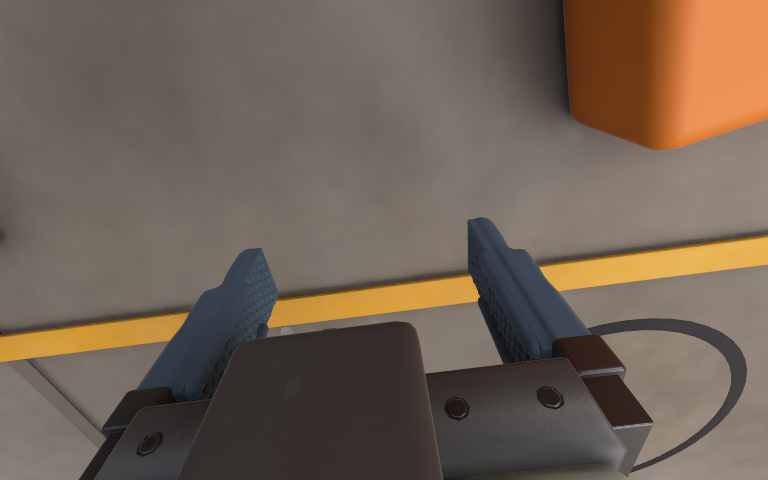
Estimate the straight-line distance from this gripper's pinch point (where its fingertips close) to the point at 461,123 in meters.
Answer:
0.11

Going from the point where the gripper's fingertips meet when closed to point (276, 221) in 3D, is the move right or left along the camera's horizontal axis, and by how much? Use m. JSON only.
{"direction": "left", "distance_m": 0.070}

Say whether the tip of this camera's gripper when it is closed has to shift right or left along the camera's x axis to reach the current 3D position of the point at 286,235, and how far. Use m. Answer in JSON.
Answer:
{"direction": "left", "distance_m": 0.064}

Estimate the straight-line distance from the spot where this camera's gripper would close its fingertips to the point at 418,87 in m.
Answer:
0.11

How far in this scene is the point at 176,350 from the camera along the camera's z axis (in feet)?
0.33

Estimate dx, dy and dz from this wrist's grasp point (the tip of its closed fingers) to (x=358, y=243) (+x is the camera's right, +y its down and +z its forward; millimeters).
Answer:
(-12, -6, 91)

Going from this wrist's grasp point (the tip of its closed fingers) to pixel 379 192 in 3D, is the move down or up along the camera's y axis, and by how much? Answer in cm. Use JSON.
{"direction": "up", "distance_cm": 4.2}

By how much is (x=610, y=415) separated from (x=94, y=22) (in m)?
0.27

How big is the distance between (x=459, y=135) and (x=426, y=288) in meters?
0.12

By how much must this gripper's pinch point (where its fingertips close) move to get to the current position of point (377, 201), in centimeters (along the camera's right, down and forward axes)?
(0.3, -3.6, 7.4)

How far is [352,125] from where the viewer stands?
0.21 metres

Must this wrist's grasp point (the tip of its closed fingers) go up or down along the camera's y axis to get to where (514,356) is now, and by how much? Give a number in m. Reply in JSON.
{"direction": "down", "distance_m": 0.029}

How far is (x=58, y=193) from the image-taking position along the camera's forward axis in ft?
0.73

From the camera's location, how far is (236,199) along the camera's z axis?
228 mm

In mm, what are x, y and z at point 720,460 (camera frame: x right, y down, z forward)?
(443, 290, 433)

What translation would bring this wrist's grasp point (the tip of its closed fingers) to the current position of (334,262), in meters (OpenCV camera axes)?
(-0.031, 0.009, 0.099)

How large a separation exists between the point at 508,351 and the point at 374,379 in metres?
0.08

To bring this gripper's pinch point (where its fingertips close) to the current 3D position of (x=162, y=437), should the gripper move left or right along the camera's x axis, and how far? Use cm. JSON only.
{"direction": "left", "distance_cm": 3.7}

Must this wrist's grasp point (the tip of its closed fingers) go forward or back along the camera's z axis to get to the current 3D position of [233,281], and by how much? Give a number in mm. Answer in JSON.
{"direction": "back", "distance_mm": 28}

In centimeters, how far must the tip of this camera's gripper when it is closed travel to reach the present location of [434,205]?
9.5
